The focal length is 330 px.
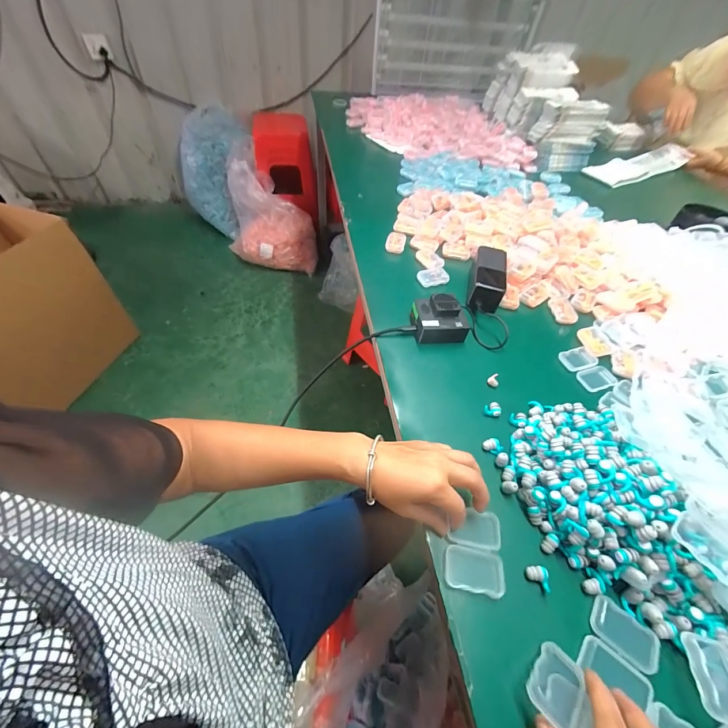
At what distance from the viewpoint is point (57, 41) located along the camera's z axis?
172.0cm

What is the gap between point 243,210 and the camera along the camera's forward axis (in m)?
1.81

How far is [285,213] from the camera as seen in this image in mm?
1708

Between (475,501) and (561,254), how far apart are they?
556 millimetres

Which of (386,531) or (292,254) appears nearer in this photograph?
(386,531)

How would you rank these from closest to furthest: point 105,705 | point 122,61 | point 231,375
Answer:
1. point 105,705
2. point 231,375
3. point 122,61

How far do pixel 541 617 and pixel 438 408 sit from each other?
0.773ft

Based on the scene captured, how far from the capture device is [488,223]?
69.1 cm

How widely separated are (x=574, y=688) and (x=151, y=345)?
163.1 centimetres

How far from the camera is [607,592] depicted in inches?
12.78

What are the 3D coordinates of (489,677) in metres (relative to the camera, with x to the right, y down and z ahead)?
(0.107, 0.268, 0.282)

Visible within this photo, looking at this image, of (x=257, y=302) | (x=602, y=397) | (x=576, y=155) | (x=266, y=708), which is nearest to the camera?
(x=266, y=708)

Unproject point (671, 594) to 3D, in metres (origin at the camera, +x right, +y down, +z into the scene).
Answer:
(0.290, 0.217, 0.311)

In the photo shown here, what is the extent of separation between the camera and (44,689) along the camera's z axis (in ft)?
0.53

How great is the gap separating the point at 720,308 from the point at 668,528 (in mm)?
520

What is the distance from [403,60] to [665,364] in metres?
1.48

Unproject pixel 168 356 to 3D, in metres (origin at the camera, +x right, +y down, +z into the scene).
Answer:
(-0.813, -0.032, 1.370)

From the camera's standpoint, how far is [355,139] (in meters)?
1.13

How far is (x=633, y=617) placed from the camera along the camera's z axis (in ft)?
1.03

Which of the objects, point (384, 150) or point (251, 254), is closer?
point (384, 150)

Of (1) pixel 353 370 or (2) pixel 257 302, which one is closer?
(1) pixel 353 370

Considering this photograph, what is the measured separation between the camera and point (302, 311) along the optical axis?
1.73 meters

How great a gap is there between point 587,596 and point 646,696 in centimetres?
7.1
